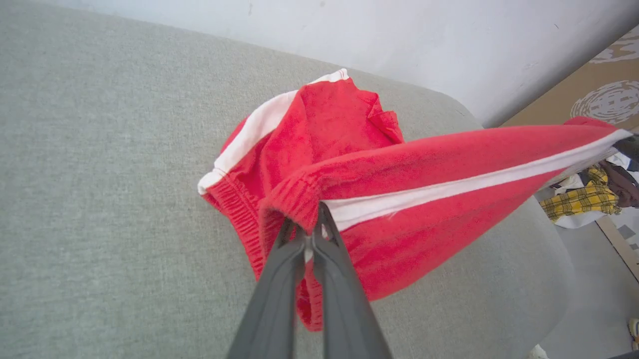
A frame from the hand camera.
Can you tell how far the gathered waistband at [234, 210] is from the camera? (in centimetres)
18.4 centimetres
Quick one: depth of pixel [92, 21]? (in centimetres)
25.4 centimetres
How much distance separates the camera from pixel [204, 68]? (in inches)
10.8 inches
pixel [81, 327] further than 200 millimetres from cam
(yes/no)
No
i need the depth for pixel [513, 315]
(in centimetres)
29.2 centimetres
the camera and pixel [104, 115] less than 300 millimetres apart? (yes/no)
Yes
